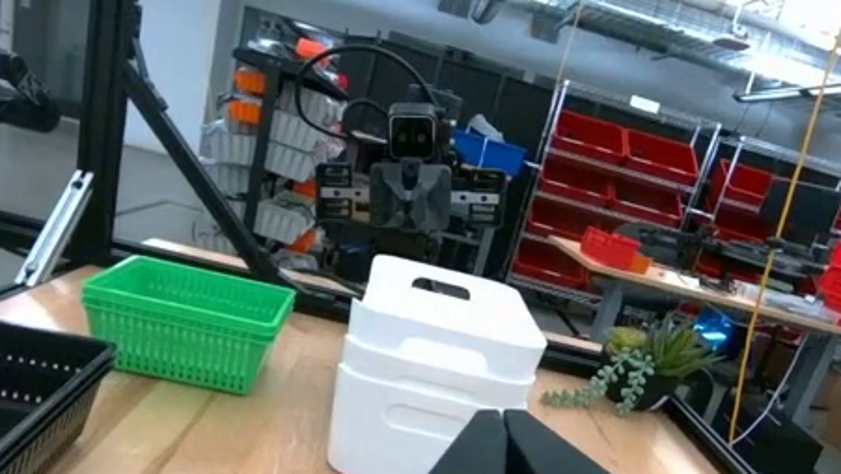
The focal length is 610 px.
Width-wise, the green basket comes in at 14.3cm.
